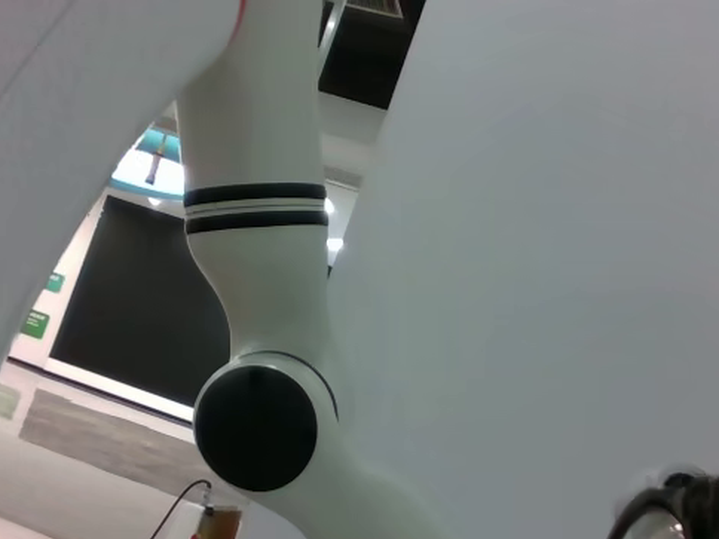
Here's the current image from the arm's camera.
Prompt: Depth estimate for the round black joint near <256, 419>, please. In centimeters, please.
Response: 36.3

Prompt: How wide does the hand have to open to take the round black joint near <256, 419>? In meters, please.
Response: 0.051

